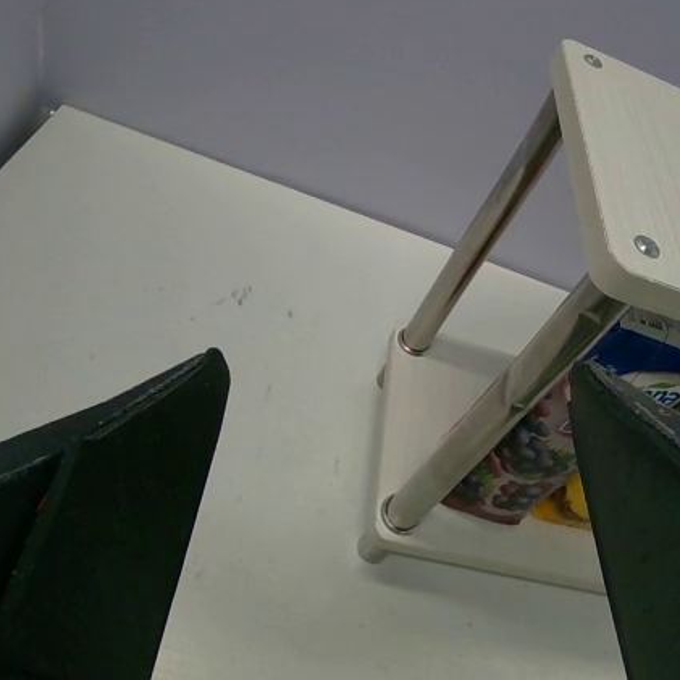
[request] How big is the gap between the gripper tips and the chrome leg near (x=587, y=315) (centimetres)?
[reply] 15.5 centimetres
